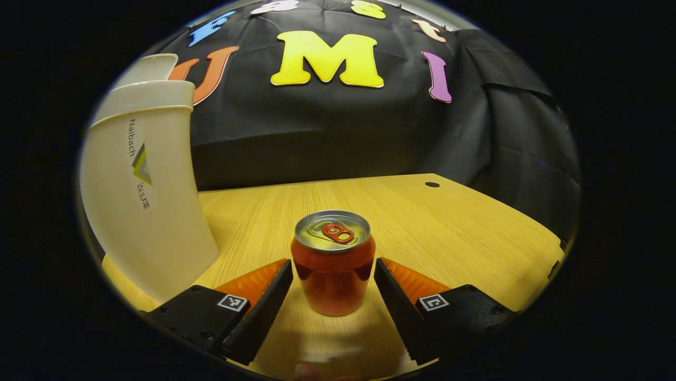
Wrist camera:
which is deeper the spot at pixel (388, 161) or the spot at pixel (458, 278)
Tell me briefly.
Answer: Looks like the spot at pixel (388, 161).
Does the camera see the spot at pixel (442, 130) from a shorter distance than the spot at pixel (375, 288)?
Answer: No.
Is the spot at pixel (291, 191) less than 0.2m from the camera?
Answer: No.
